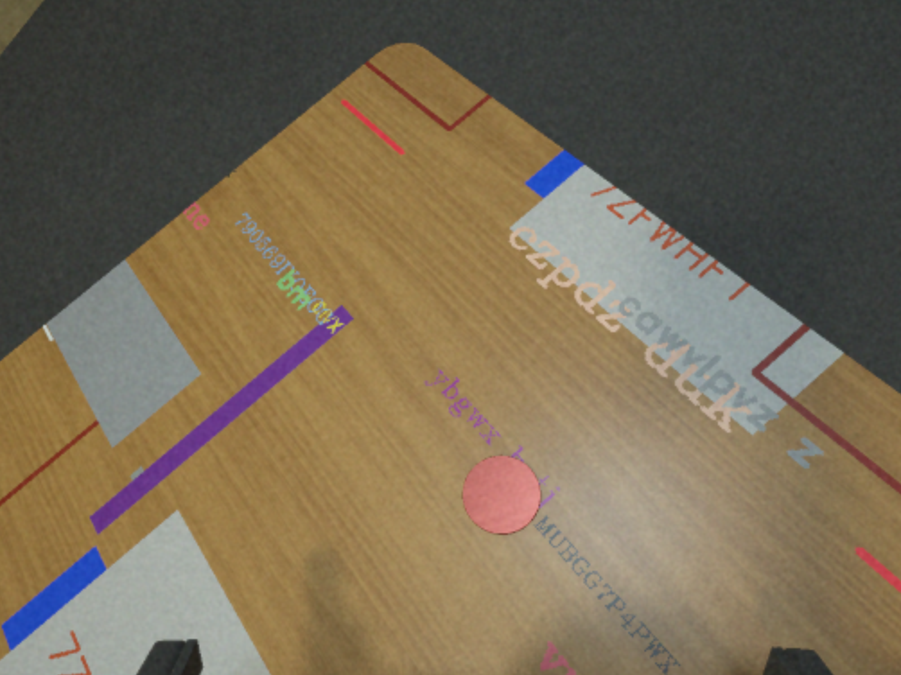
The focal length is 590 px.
For alignment with pixel [128, 313], how should the TCP move across and up or down in its own frame? Use mm. Return JSON. Positive means right and down. -> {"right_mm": -128, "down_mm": -26}
Identify whether the coin at [501, 494] is left or right of the gripper in the image. Return JSON. -> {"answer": "right"}
Report the horizontal and vertical correction that brings the gripper in line with pixel [864, 88]. Use mm. Return JSON. Use signs: + is right and down. -> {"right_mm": 127, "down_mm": -104}
Is pixel [262, 665] left or right of the gripper, and by how much? Use mm. Return JSON. Use signs: + is right. -> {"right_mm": -58}
How far up or down in the gripper frame must the TCP shift to be aligned with pixel [262, 665]? Use mm. Return JSON. Count down as positive. -> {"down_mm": 48}
